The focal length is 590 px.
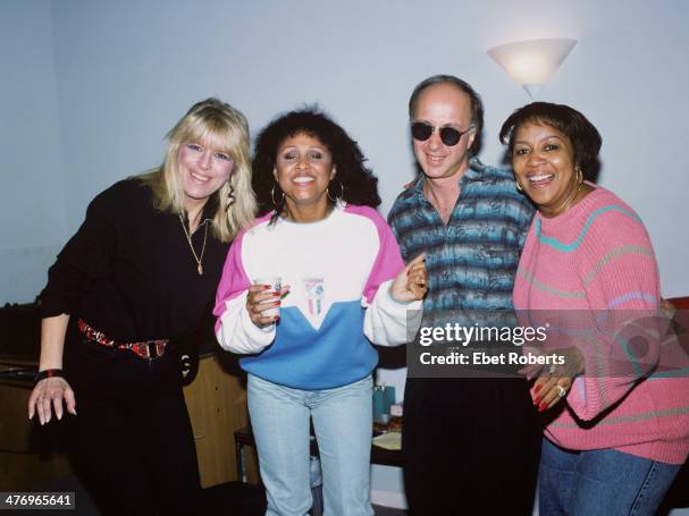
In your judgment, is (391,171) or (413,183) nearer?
(413,183)

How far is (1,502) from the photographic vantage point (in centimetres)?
355

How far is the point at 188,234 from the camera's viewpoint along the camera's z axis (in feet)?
7.78

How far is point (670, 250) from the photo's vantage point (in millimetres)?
2984

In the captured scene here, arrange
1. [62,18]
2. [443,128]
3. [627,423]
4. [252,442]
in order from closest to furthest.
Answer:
[627,423], [443,128], [252,442], [62,18]

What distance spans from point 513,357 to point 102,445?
4.87 ft

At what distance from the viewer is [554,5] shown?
3009mm

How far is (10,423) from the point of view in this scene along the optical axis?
3.61 meters

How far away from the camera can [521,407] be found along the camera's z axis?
195cm

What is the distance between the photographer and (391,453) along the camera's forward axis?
3.08 m

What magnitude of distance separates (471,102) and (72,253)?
1570mm

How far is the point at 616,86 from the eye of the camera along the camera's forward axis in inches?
116

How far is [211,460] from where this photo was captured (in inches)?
133

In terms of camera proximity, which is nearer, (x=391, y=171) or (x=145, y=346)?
(x=145, y=346)

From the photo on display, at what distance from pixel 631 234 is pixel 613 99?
155cm

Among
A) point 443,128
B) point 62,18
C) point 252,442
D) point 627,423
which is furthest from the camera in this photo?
point 62,18

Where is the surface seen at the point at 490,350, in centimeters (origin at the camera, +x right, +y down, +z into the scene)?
(50, 32, 201)

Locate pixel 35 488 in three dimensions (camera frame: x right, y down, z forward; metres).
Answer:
(-1.98, 1.48, 3.79)

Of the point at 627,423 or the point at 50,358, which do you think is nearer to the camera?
the point at 627,423

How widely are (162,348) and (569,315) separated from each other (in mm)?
1502

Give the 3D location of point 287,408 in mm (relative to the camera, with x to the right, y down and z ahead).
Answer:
(-197, 525, 2060)

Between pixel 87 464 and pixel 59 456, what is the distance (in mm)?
2060

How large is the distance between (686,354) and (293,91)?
2.65 meters
